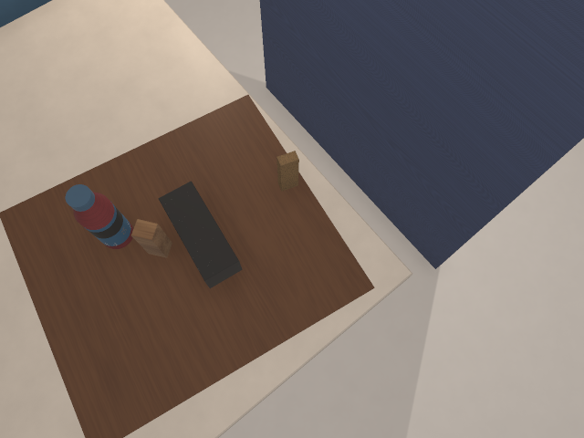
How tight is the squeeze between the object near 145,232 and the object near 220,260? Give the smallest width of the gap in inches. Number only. 0.6
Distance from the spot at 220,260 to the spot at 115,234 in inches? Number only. 5.8
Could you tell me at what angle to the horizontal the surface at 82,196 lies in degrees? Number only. 0
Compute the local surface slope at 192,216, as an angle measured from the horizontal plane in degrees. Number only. 0
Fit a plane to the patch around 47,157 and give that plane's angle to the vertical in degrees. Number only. 90
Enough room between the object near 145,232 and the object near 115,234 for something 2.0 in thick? No.
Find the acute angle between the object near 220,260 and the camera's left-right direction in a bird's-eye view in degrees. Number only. 58
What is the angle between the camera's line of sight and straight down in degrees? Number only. 21
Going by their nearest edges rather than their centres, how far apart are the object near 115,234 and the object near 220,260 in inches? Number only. 2.1
